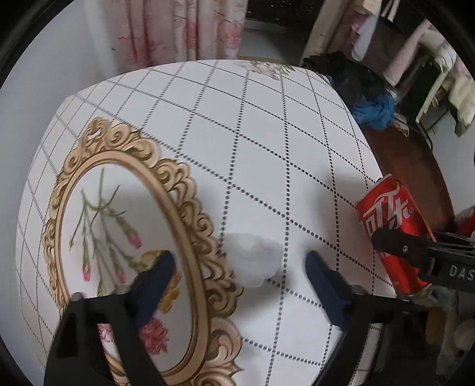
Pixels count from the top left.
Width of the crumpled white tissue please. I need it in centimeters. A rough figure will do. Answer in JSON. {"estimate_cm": 5}
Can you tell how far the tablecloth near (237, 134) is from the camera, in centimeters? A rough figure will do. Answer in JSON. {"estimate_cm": 20}
